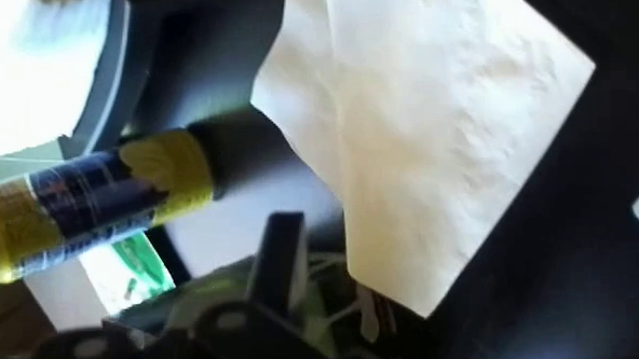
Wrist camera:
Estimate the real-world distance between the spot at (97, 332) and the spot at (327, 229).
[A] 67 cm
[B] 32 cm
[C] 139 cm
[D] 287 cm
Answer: [B]
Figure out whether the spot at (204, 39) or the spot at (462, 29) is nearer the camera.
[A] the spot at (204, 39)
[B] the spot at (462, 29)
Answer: [B]
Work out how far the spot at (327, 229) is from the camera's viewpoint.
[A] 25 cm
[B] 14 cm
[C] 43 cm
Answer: [C]
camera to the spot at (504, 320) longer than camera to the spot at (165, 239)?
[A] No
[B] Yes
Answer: [A]
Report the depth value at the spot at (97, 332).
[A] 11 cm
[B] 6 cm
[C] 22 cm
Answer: [A]
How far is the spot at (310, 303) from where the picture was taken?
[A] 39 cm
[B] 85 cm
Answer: [A]
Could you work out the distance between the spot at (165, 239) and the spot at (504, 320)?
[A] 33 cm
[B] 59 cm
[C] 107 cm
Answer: [A]
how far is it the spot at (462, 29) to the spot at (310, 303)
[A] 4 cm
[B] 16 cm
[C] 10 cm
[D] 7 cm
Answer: [B]
